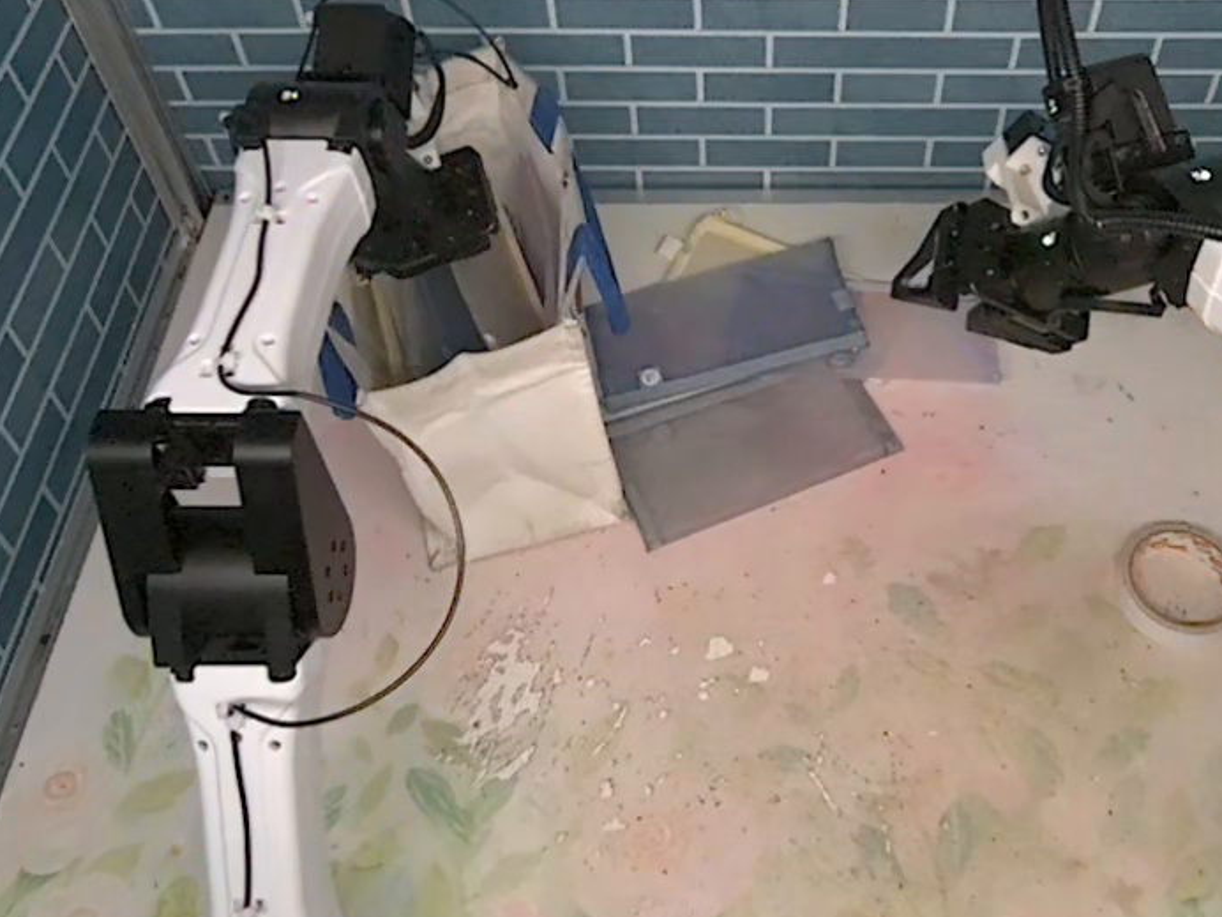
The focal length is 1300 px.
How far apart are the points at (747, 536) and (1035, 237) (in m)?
0.366
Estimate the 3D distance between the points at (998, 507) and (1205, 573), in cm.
16.1
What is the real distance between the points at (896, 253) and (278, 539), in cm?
72.0
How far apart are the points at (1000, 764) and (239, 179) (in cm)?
61.8
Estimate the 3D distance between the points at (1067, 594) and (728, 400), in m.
0.311
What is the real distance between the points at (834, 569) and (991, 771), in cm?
18.6
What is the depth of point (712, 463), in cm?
104.3
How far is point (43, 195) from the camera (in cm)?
102.0
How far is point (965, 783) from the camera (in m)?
0.882
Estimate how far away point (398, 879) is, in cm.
84.5
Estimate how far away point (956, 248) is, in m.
0.814
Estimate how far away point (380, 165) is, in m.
0.730
